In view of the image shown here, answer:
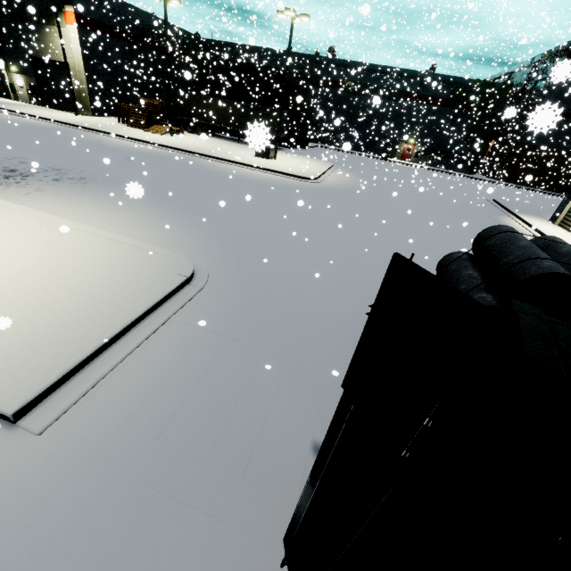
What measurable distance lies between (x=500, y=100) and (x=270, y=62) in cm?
3186

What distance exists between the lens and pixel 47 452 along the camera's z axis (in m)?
3.90

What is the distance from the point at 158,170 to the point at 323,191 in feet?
34.6

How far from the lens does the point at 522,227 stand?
19922 mm

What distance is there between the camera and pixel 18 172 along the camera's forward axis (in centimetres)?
1315

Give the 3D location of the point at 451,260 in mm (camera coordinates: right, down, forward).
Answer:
(3588, -548, 6156)

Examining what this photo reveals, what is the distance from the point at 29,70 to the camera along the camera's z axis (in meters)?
30.6

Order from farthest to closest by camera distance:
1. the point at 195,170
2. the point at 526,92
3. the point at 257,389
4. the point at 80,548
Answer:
the point at 526,92 → the point at 195,170 → the point at 257,389 → the point at 80,548

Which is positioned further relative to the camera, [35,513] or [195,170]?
[195,170]

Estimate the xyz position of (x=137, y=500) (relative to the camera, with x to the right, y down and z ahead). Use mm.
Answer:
(-1867, 2724, 3609)

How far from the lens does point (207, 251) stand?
31.5ft

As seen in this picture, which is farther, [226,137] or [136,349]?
[226,137]

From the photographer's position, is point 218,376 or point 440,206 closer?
point 218,376

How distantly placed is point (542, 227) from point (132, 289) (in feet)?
81.9

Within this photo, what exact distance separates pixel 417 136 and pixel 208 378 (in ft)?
157

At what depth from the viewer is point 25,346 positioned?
497 cm

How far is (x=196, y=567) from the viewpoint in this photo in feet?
10.5

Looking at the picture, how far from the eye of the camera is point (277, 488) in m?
3.98

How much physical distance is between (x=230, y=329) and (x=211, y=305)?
1.02 m

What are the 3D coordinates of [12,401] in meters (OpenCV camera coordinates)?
(-3.94, 1.67, 4.13)

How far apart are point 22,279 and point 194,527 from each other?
6467 millimetres

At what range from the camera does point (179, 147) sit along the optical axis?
23.3 m

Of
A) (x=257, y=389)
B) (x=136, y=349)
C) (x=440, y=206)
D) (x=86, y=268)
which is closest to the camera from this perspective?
(x=257, y=389)
